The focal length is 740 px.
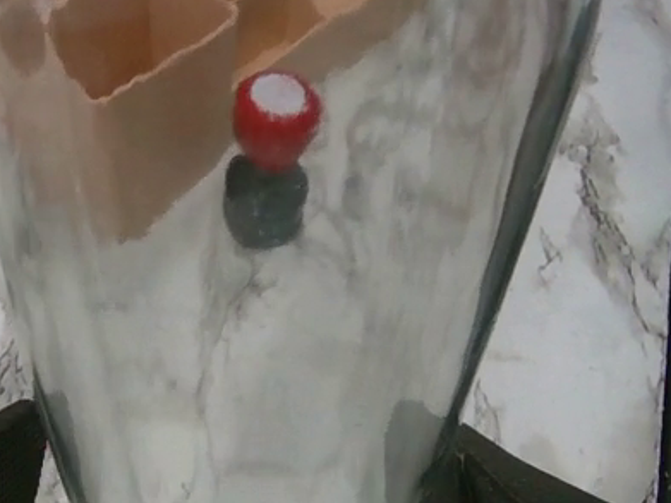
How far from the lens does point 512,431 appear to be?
1.049 ft

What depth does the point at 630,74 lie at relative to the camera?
0.47m

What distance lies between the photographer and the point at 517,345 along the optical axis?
1.131ft

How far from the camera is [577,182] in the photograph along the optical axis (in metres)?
0.41

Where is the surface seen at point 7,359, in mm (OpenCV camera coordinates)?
(-137, 45, 295)

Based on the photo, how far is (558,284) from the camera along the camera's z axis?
36.9 cm

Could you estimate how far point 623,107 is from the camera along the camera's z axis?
1.477 feet

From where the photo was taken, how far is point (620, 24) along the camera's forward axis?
0.49 m

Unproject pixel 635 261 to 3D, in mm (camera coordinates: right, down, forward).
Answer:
(147, 6, 386)

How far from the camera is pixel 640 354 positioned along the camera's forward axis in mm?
355

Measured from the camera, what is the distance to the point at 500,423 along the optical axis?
32.1 centimetres
